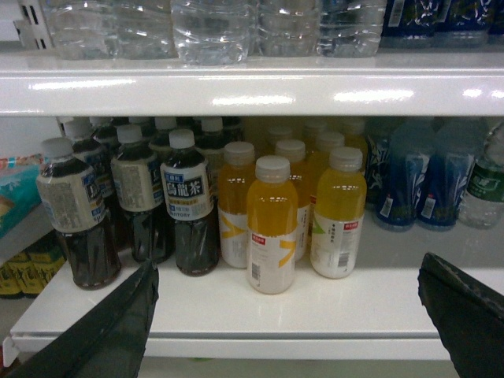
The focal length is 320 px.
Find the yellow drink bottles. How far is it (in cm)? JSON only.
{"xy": [272, 224], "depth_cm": 37.2}
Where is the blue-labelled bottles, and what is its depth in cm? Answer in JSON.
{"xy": [402, 185], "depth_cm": 52.0}
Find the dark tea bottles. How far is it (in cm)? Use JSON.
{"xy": [185, 205], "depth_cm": 39.8}
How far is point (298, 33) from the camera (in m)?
0.305
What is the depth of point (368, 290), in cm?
43.6
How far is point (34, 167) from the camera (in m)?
0.563
